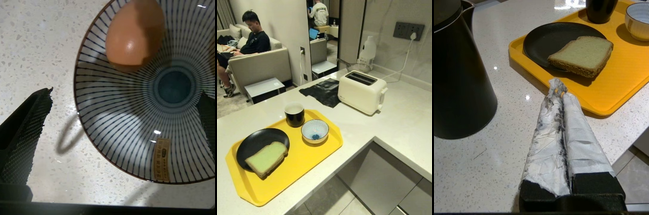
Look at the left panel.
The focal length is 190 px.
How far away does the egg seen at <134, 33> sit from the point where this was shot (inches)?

The depth is 5.5 in.

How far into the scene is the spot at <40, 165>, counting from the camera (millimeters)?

Its depth is about 221 mm.

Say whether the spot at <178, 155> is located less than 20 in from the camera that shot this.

Yes.

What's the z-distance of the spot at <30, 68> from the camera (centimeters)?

That's 19.6 cm.

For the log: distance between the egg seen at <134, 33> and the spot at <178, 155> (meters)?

Close to 0.128 m.

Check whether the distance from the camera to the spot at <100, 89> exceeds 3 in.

Yes.

